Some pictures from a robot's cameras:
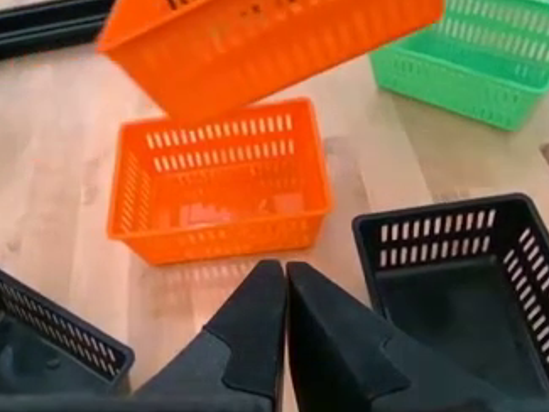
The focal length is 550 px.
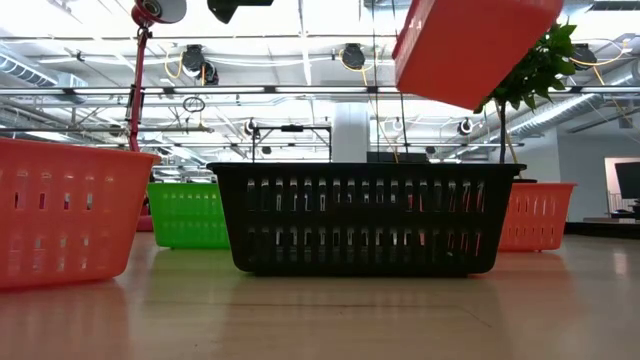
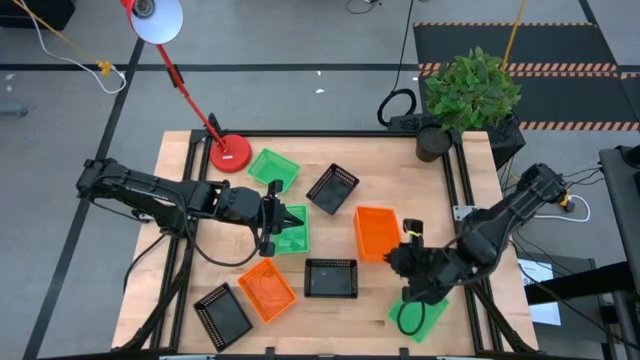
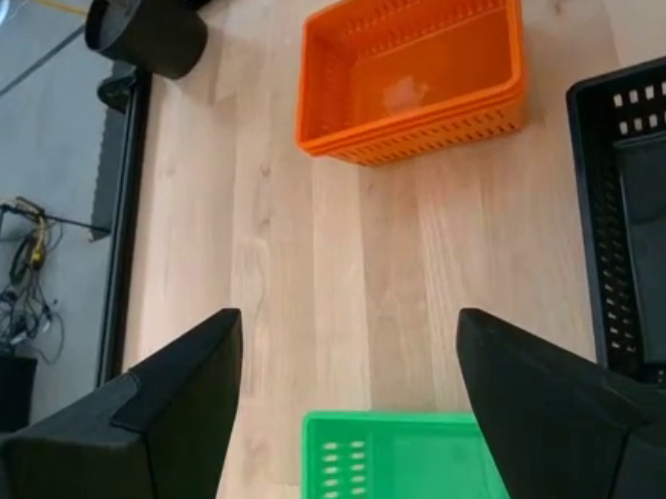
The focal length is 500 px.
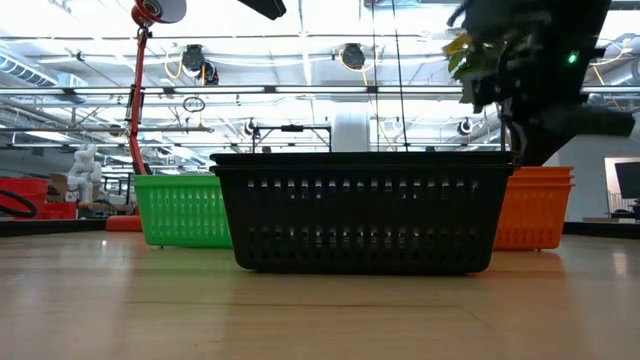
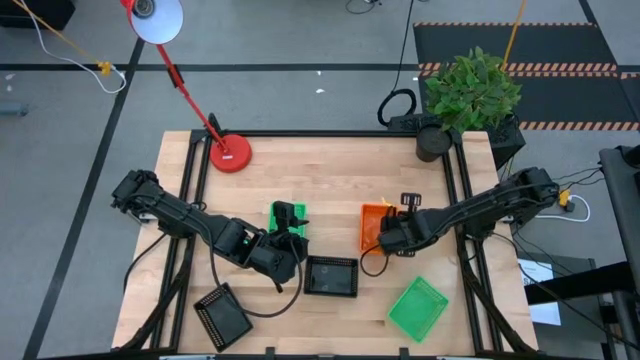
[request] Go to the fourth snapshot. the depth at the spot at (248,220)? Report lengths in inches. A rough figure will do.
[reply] Approximately 18 inches.
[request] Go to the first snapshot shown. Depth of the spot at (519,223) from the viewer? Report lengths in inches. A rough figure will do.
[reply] I'd estimate 14 inches.
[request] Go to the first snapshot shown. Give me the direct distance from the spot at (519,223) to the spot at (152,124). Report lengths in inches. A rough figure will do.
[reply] The distance is about 11 inches.
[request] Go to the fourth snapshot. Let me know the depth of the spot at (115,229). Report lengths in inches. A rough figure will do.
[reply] That's 22 inches.
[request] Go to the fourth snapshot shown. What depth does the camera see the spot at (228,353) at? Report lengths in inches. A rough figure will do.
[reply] The depth is 4 inches.
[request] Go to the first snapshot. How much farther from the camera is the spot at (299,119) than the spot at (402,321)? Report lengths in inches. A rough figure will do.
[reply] That's about 3 inches.
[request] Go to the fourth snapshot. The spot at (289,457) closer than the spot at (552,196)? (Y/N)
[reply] N.
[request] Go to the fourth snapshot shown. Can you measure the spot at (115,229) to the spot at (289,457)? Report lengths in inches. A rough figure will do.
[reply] ~13 inches
